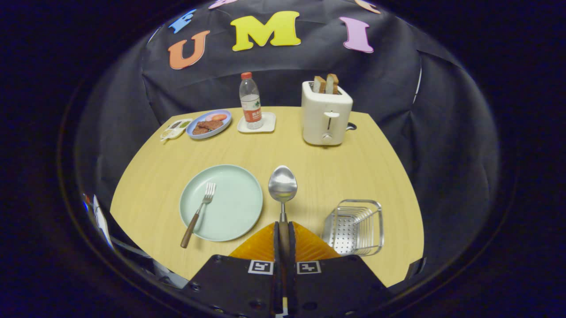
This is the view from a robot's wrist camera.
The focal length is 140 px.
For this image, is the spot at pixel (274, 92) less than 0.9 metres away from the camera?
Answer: yes
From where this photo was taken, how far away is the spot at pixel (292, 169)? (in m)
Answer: roughly 0.360 metres
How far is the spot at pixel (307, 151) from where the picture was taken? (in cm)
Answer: roughly 40.8 centimetres
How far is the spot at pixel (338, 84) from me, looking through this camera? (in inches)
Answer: roughly 24.0 inches
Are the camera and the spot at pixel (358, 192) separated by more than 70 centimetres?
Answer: no
